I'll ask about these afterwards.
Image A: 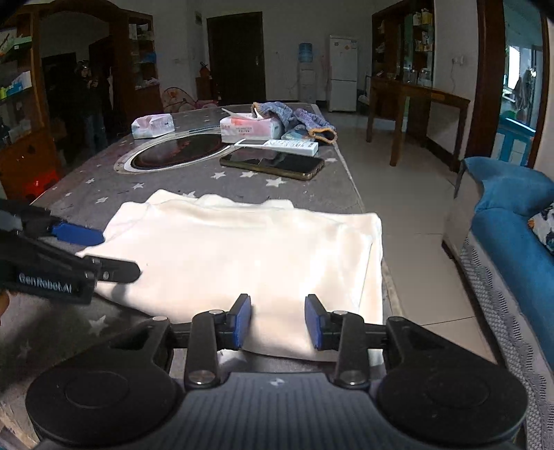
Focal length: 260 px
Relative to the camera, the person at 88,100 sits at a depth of 227.1 centimeters.
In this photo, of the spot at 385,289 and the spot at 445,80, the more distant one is the spot at 445,80.
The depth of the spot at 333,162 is 41.8 centimeters.
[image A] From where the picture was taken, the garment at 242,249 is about 21.6 centimeters away.
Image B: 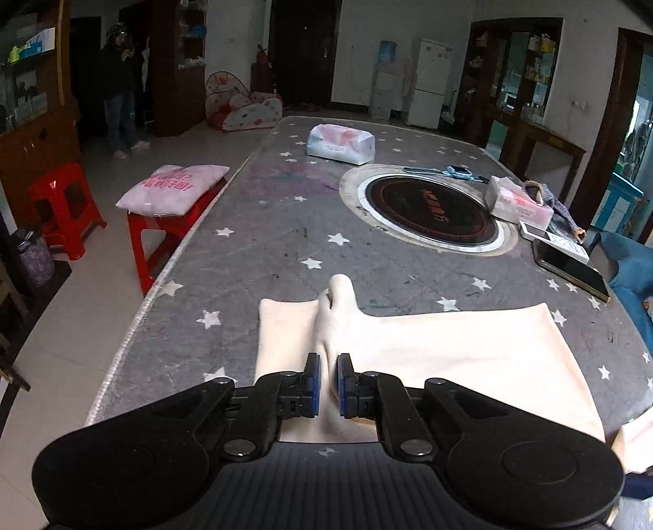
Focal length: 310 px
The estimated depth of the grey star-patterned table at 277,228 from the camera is 37.5 centimeters.
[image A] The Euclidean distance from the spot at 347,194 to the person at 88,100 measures 362.3 centimeters.
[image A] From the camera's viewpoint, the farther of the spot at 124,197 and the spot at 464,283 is the spot at 464,283.
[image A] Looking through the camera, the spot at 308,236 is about 22.8 centimeters away.
